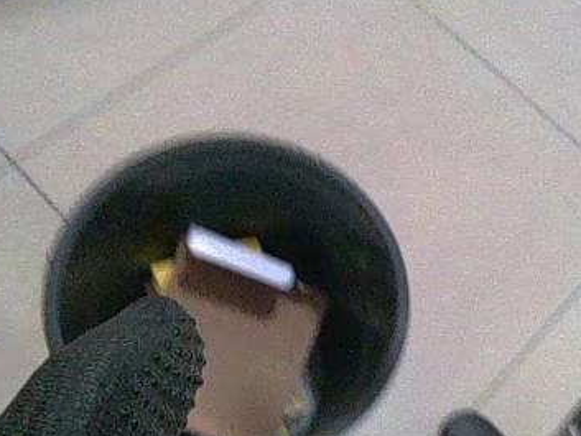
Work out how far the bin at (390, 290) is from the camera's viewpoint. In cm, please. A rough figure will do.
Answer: Estimated at 49 centimeters.
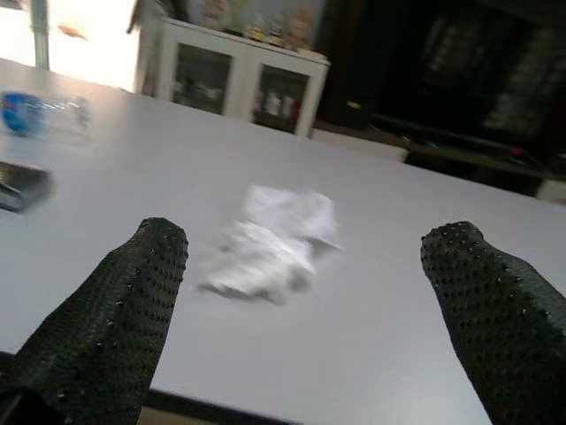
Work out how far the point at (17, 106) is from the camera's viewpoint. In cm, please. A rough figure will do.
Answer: Estimated at 41 centimeters.
